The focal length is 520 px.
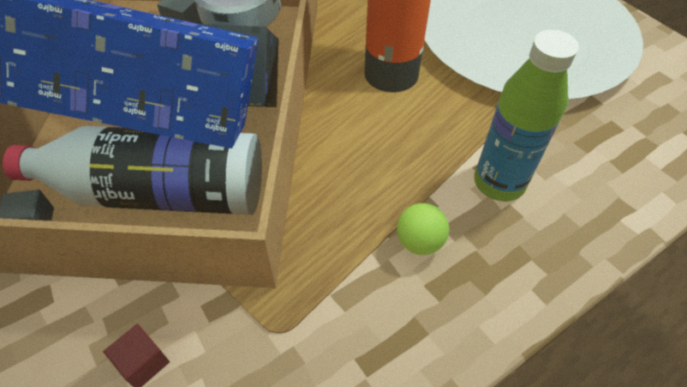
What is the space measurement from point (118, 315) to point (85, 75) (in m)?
0.183

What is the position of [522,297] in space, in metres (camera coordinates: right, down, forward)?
(0.144, 0.083, 0.414)

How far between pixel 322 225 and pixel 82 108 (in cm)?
20.7

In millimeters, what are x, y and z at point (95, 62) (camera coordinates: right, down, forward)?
(-174, -92, 363)

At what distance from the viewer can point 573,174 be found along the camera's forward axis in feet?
1.604

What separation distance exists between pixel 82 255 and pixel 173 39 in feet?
0.574

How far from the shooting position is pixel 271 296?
0.411 m

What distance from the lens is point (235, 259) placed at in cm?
38.0

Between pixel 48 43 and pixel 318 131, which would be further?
pixel 318 131

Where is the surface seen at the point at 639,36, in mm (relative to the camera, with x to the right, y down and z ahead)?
(330, -175, 577)

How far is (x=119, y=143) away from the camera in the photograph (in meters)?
0.410

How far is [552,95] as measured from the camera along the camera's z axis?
374mm

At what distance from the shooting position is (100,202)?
1.385ft

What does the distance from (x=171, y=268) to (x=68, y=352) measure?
0.096 metres

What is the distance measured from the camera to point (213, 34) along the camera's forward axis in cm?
38.7

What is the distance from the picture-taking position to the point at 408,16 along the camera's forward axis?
476 mm

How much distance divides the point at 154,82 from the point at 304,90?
0.201 metres

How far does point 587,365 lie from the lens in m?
1.069

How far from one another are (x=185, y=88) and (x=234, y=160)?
0.213 feet
